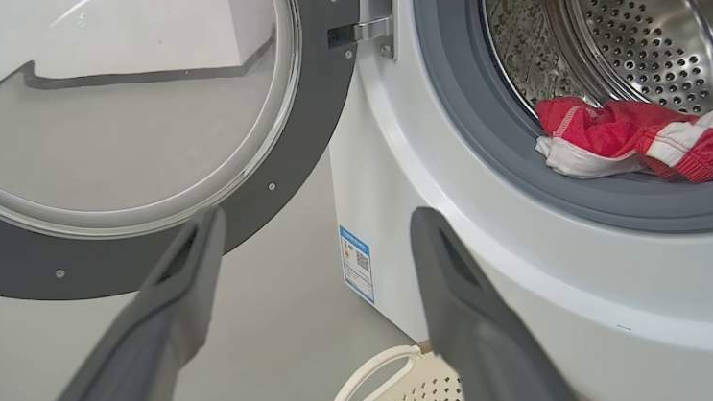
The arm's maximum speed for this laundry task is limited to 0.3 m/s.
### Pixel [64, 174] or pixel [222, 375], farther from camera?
pixel [222, 375]

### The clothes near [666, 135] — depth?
36.3 cm

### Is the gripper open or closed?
The gripper is open.

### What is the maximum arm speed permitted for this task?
The maximum permitted arm speed is 0.3 m/s.

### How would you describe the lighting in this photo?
Bright and fairly even

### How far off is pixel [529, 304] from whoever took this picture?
44.7 cm

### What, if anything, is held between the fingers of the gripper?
Nothing

